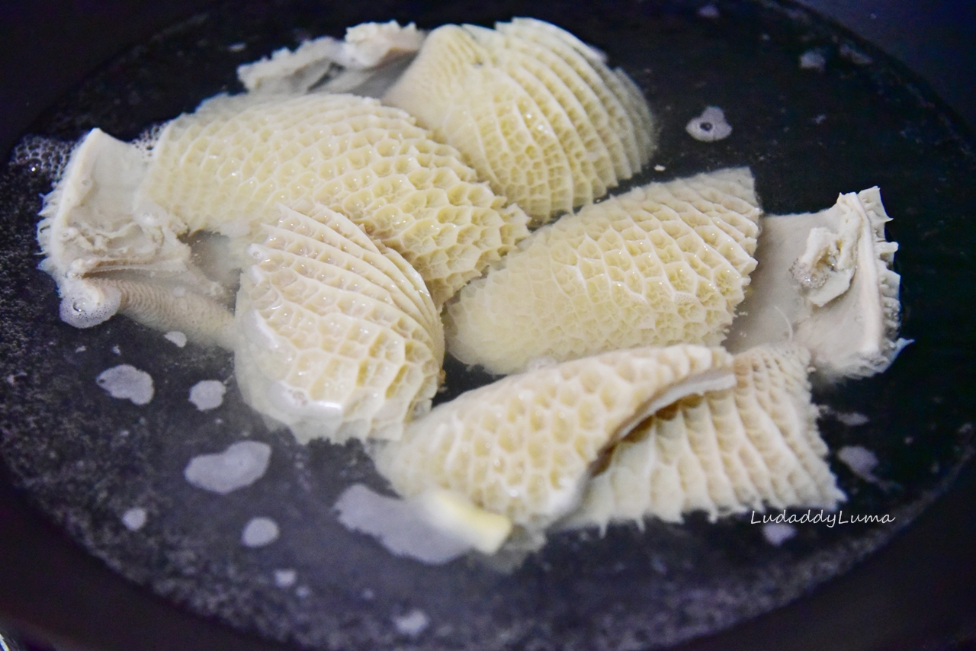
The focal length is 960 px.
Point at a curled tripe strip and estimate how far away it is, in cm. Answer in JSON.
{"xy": [544, 431], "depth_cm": 25.3}
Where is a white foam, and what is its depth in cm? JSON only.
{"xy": [396, 526], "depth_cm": 26.7}
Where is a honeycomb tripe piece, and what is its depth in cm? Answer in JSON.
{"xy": [334, 174], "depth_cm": 30.3}
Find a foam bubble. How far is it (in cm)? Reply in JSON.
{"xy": [229, 467], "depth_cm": 28.0}
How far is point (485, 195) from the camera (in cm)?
30.9
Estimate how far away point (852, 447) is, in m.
0.275
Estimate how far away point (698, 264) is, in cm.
28.8
